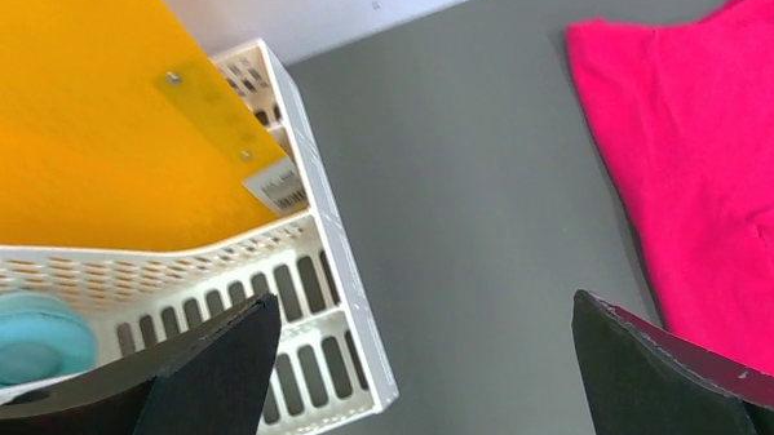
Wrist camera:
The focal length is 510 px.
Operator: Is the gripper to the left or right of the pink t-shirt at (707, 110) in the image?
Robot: left
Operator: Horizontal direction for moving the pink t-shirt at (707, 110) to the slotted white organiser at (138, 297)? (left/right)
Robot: left
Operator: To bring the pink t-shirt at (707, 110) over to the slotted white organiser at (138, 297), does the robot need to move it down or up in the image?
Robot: down
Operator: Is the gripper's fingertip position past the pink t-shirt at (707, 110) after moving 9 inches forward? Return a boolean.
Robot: false
